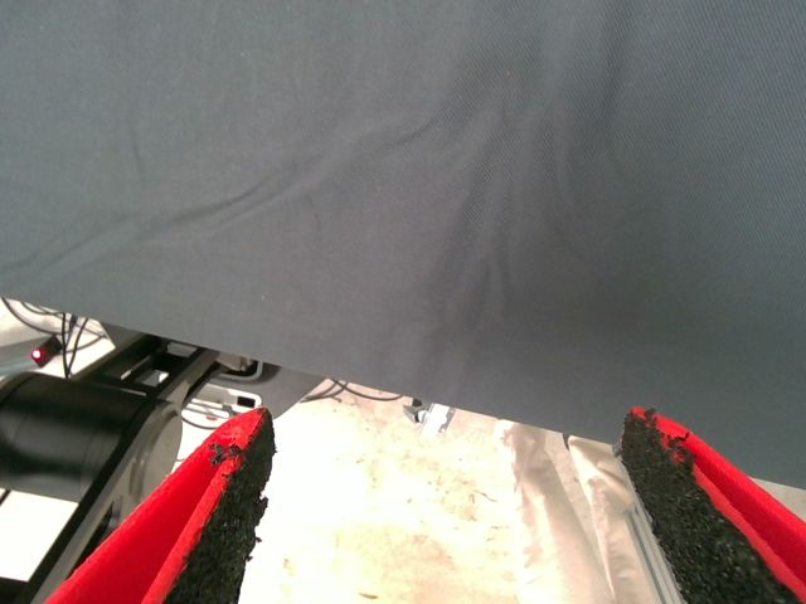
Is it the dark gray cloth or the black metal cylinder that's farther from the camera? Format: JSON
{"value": "black metal cylinder"}
